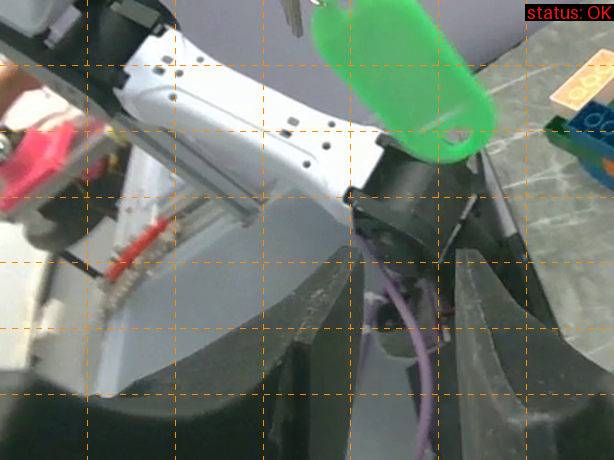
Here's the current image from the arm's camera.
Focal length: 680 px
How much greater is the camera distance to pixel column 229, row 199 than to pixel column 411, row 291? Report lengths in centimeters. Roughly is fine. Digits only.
32
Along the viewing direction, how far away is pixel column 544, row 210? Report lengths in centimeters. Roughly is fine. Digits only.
54
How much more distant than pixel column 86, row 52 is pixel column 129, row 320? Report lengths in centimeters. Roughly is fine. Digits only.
39
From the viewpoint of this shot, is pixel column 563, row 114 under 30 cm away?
no
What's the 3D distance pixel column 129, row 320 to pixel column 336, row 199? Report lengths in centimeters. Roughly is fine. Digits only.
51
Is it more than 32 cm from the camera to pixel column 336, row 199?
yes
